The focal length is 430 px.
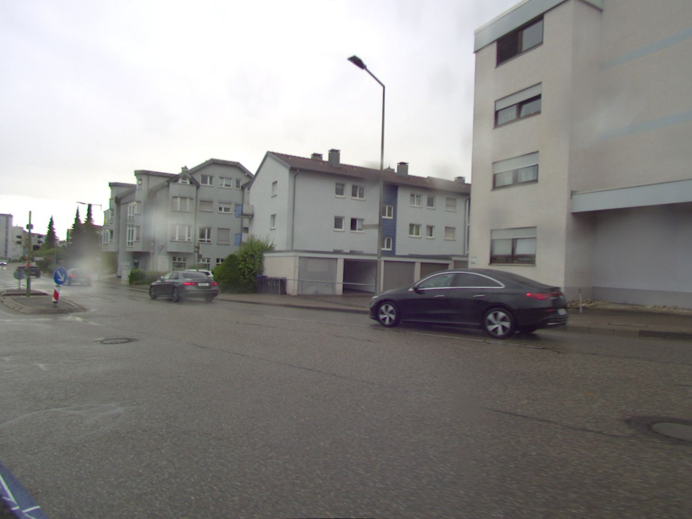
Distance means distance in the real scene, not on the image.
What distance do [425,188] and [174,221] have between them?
25447 mm

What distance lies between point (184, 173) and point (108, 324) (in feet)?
149

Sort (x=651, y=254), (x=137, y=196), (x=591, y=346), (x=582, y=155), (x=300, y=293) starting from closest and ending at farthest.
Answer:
(x=591, y=346) < (x=651, y=254) < (x=582, y=155) < (x=300, y=293) < (x=137, y=196)

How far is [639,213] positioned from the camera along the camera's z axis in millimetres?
15887

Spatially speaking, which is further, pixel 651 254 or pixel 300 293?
pixel 300 293

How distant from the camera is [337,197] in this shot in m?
34.3

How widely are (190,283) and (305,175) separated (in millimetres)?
16306

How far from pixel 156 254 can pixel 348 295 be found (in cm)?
2740

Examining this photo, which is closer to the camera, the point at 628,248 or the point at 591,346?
the point at 591,346

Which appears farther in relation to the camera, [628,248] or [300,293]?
[300,293]

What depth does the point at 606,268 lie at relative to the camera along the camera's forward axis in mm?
16876

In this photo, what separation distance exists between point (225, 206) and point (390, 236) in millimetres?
20479

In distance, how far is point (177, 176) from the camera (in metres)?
43.7

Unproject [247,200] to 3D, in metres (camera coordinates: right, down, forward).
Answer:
(-11.02, -6.40, 47.77)

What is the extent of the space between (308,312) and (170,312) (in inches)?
191

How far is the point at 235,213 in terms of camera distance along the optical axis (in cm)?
4072

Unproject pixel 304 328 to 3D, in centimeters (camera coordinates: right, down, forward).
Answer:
(-106, 167, 1077)

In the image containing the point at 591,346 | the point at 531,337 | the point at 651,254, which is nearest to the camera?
the point at 591,346

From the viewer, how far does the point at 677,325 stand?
1077 centimetres

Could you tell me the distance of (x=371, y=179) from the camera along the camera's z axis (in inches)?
1395

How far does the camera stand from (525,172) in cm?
1863

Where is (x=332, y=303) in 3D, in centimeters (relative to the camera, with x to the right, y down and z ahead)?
(-60, 186, 1867)

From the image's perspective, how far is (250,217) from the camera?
3953 cm
